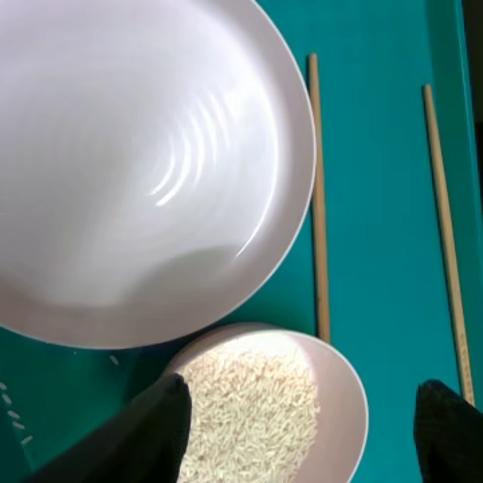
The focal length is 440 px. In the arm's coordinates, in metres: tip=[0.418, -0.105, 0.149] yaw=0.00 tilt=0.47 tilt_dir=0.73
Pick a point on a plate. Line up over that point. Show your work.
Plate: pixel (95, 133)
Where the gripper would land: (203, 266)
Offset right in the picture ~ -0.049 m
Offset up in the picture ~ 0.068 m
Picture right, in the arm's axes = (cos(yaw), sin(yaw)) = (cos(0.00), sin(0.00)) = (1.000, 0.000)
Picture up, in the arm's axes = (-sin(yaw), cos(yaw)) = (0.000, 1.000)
Move = offset right * picture right + offset up * picture up = -0.049 * (1.000, 0.000) + 0.068 * (0.000, 1.000) = (-0.049, 0.068) m
New position = tip + move = (0.418, -0.105) + (-0.049, 0.068) = (0.369, -0.037) m
Distance to move = sqrt((-0.049)**2 + 0.068**2) = 0.084 m
Lined up already (within 0.02 m)? 0.084 >= 0.02, so no
